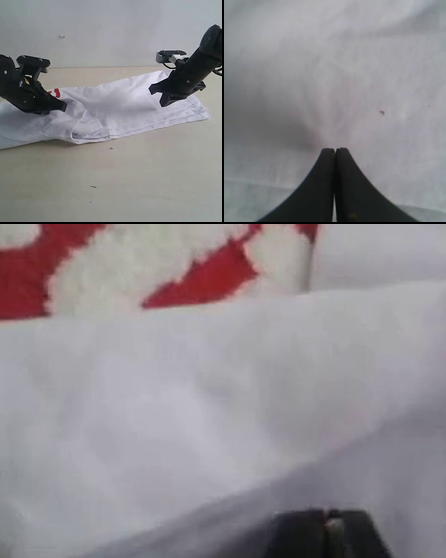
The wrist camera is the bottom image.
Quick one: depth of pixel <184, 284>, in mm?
It's about 145 millimeters away.
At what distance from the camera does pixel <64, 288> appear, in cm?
Roughly 14.4 centimeters.
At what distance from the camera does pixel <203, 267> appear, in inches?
Its depth is about 5.8 inches.
